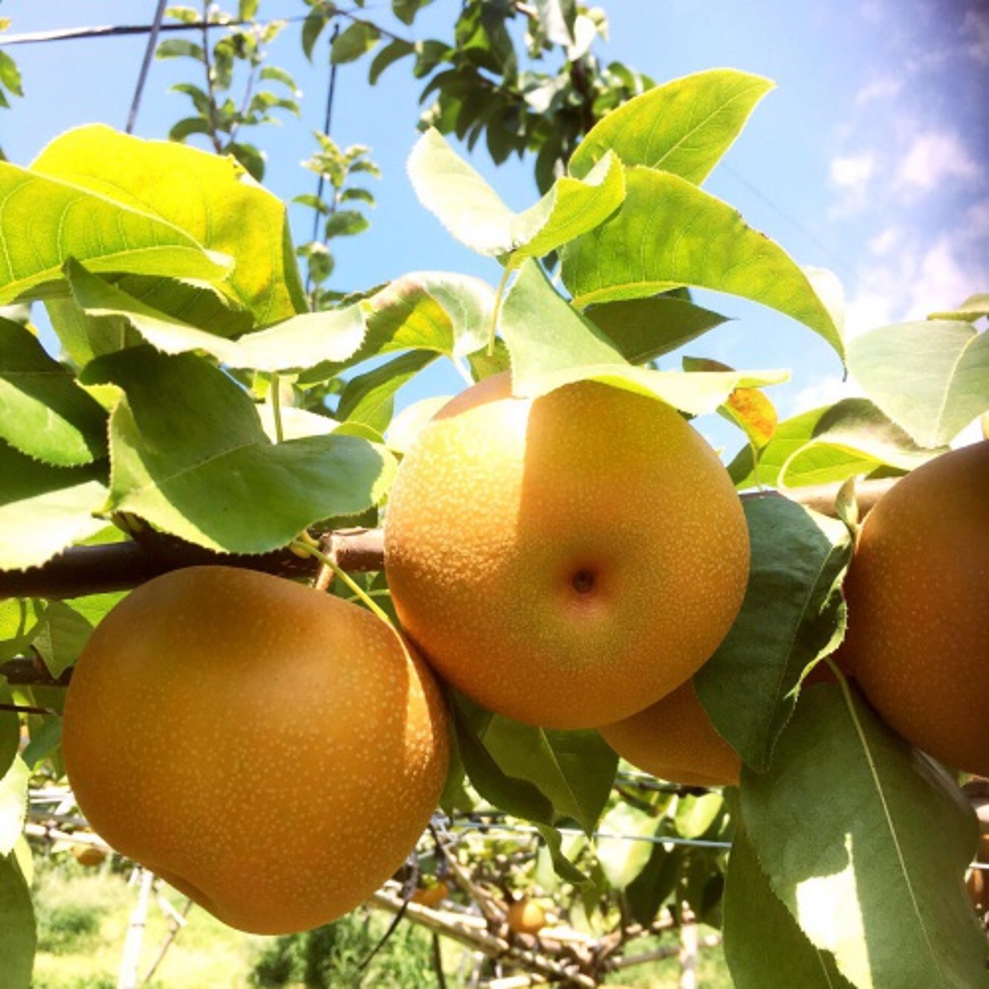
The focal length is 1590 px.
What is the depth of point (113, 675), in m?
0.373
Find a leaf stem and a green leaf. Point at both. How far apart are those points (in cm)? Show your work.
Leaf stem: pixel (345, 578), depth ≈ 40.9 cm
Green leaf: pixel (224, 457), depth ≈ 37.0 cm
Offset in the image plane ≈ 3.9 cm
Depth offset = 40.9 − 37.0 = 3.9 cm
Straight-line distance = √(offset in the image plane² + depth offset²) = √(3.9² + 3.9²) = 5.5 cm
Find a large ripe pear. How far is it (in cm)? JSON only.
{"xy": [254, 746], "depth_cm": 36.5}
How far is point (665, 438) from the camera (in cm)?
38.2
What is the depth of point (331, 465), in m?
0.380
